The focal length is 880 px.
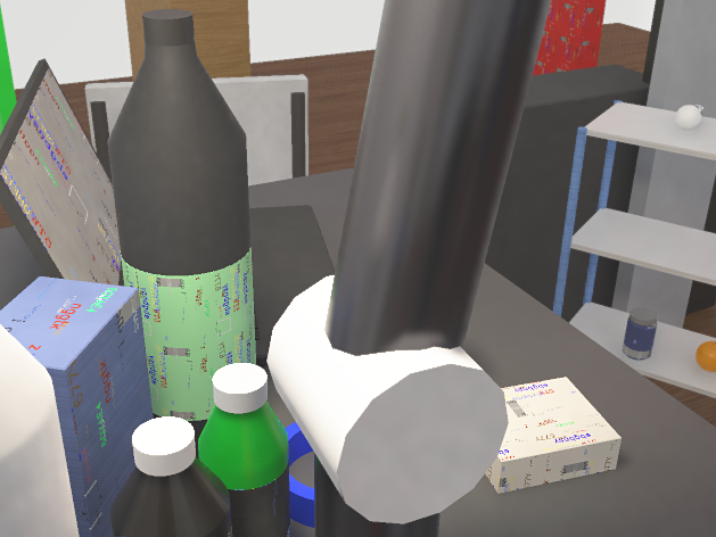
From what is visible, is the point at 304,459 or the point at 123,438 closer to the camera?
the point at 123,438

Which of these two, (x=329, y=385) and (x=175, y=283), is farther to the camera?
(x=175, y=283)

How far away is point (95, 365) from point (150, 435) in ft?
0.266

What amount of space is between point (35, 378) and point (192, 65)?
0.911ft

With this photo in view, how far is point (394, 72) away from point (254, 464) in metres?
0.243

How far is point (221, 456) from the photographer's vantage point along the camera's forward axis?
486 mm

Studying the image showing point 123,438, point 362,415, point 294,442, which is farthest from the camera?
point 294,442

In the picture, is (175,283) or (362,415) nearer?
(362,415)

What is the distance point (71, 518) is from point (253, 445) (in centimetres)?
15.6

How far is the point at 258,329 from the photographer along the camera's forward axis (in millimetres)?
782

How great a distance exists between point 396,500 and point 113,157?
0.285 meters

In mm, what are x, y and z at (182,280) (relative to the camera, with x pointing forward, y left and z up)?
(567, 113, -8)

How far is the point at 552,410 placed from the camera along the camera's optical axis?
0.653m

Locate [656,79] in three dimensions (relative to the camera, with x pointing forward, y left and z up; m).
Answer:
(2.090, -0.708, 0.450)

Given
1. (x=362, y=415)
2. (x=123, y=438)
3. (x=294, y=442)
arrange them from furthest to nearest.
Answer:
1. (x=294, y=442)
2. (x=123, y=438)
3. (x=362, y=415)

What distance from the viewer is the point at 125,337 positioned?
1.743 ft

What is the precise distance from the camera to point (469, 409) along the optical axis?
0.391m

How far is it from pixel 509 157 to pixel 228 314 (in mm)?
282

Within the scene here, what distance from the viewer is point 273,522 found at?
1.678ft

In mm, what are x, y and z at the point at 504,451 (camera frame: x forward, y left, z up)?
(610, -102, -127)

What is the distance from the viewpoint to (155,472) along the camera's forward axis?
42.6cm

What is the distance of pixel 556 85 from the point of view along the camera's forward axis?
216.5cm

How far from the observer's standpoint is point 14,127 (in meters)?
0.715
